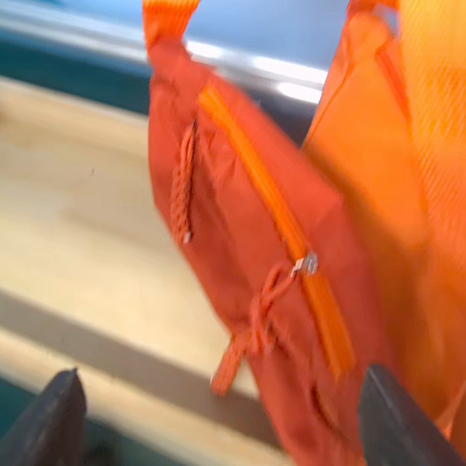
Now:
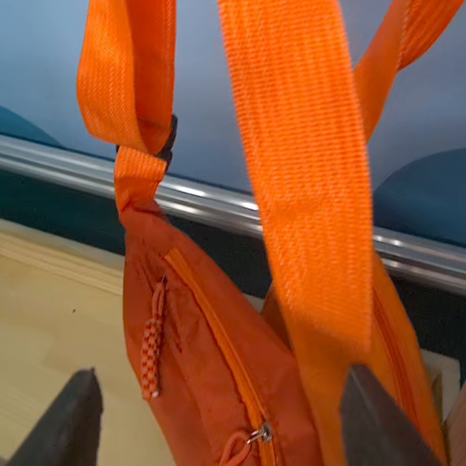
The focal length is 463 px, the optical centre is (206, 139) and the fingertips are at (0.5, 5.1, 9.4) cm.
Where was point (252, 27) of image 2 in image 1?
out of view
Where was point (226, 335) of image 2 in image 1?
[266, 172]
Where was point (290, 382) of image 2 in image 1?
[337, 215]
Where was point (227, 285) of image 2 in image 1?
[266, 123]
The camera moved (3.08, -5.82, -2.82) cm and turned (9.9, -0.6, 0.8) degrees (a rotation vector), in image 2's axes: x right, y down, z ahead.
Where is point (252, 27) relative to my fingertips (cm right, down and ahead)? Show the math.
Same point in image 1: out of view, so can't triangulate
Depth ~ 13.6 cm
Right of the camera ~ 1.4 cm
Down from the camera ~ -3.1 cm
Offset = (right, down, depth) - fingertips = (1.4, -3.1, 13.6) - (0.5, 5.1, 9.4) = (0.9, -8.2, 4.2) cm
Between the fingers? no
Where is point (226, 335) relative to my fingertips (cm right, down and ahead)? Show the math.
Same point in image 1: (266, 172)
Lens distortion: small, but non-square pixels can throw off triangulation
Depth ~ 33.8 cm
Right of the camera ~ 1.5 cm
Down from the camera ~ 13.3 cm
Offset = (right, down, depth) - fingertips = (1.5, 13.3, 33.8) - (0.5, 5.1, 9.4) = (1.0, 8.2, 24.4) cm
Between the fingers? no
